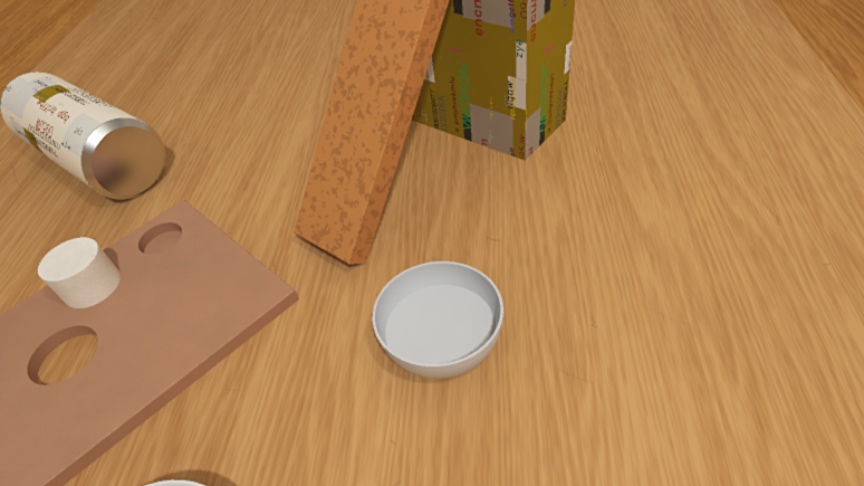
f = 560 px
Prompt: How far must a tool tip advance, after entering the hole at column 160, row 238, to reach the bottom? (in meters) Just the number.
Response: 0.007

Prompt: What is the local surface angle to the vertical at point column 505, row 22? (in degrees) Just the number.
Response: 0

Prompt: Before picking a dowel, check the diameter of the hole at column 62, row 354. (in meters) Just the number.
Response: 0.035

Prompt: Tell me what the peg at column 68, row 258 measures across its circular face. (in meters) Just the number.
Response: 0.031

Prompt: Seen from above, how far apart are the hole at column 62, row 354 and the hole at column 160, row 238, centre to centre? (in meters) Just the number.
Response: 0.082

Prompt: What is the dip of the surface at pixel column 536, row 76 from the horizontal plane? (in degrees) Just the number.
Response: 90

